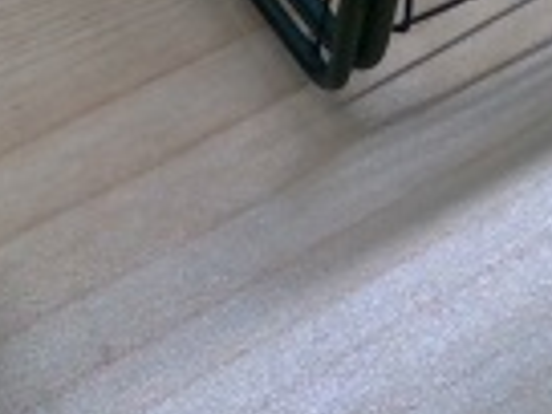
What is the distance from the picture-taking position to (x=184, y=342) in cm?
10.2

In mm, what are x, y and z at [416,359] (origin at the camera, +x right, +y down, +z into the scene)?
(16, 17, 102)

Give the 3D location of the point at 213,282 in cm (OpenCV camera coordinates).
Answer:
(-0.8, 0.9, 10.5)

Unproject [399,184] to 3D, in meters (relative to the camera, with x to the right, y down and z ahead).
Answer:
(0.015, -0.003, 0.111)

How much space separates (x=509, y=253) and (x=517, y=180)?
0.010 meters

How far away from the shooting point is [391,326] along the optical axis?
103 mm

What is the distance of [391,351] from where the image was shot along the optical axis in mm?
102

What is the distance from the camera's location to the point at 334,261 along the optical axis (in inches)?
4.20

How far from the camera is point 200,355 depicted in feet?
0.332

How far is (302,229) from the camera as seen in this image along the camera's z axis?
10.9 cm

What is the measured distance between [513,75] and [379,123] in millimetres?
20

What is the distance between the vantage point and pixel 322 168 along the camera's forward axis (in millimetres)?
112

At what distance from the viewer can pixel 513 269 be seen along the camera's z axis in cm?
10.7

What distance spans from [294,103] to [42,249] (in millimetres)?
37

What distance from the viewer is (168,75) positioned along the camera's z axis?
11.8cm

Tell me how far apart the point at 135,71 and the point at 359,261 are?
0.040 m
